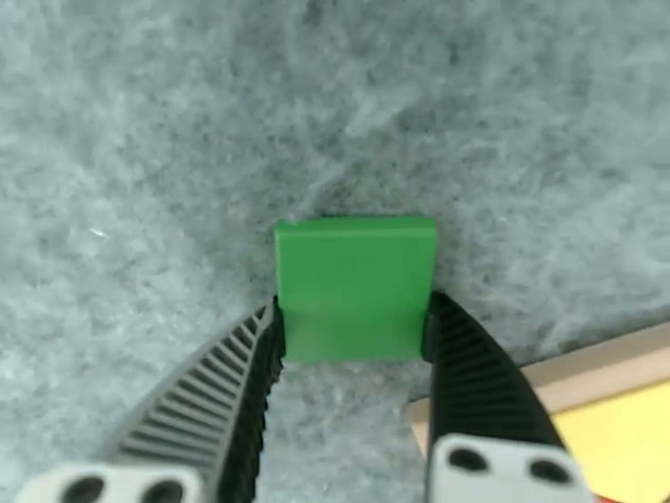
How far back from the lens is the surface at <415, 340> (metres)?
0.116
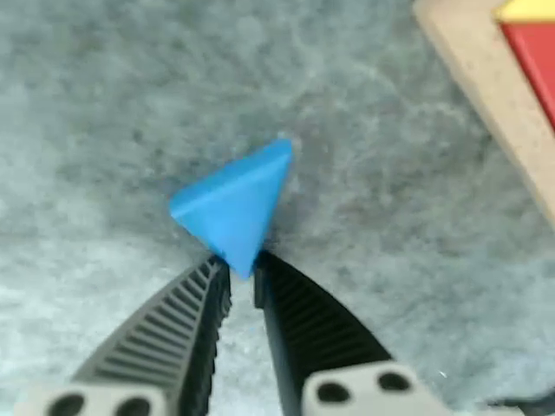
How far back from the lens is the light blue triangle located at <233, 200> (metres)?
0.104
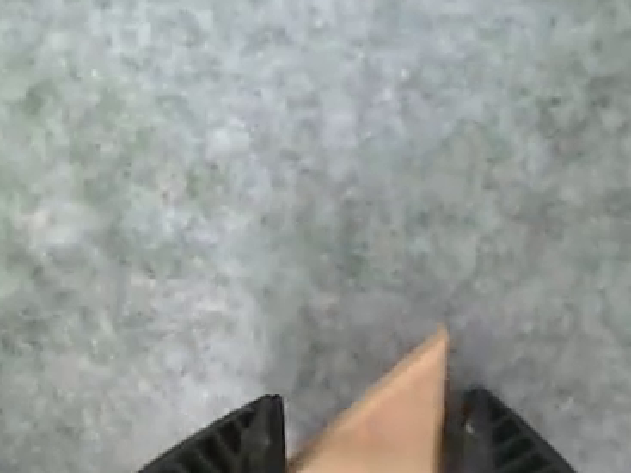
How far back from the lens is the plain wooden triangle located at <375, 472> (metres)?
0.115
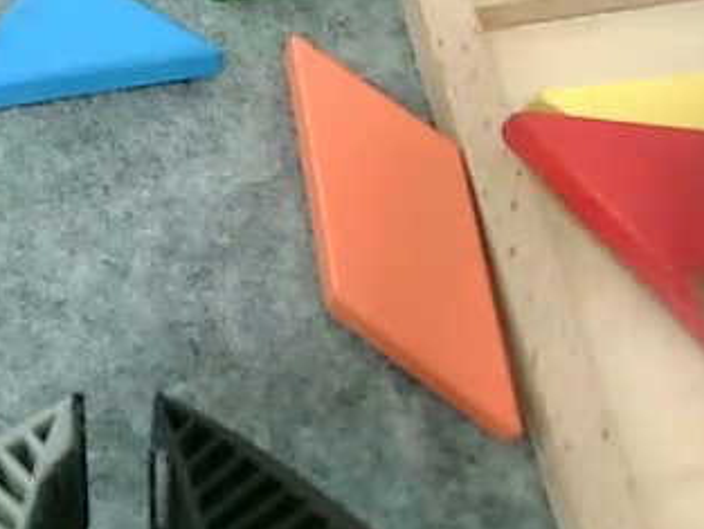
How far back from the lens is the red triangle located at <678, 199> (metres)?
0.162
